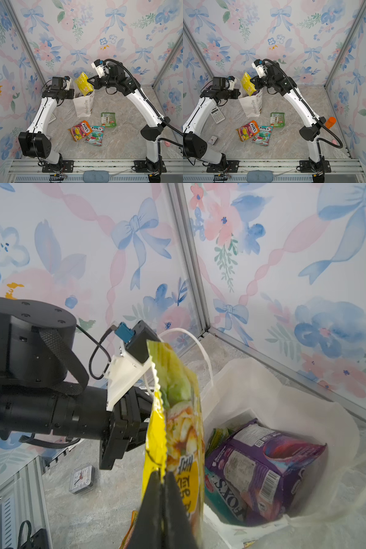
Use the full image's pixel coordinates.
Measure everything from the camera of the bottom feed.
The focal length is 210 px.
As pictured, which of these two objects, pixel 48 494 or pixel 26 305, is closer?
pixel 26 305

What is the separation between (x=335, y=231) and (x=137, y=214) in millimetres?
416

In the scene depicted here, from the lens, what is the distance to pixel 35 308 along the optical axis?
0.574 ft

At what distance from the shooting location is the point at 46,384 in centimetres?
18.0

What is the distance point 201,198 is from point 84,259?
312 millimetres

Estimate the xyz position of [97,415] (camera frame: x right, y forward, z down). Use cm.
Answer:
(-9.5, 21.7, 5.1)

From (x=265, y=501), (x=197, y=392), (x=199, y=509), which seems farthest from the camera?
(x=265, y=501)

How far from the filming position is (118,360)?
217 millimetres

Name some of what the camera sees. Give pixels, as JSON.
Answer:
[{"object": "yellow snack packet", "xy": [180, 424]}]

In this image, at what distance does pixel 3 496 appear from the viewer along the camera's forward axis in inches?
22.43

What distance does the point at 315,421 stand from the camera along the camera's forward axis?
29.3 centimetres

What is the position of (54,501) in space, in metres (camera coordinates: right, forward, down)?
(-0.349, 0.526, 0.344)

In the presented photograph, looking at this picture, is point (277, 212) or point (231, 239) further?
point (231, 239)

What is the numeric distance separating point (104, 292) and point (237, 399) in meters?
0.418

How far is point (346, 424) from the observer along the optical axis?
0.809ft

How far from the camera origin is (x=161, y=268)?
0.610 meters

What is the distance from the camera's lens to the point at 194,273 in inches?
26.20

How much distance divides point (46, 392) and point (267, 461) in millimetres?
304
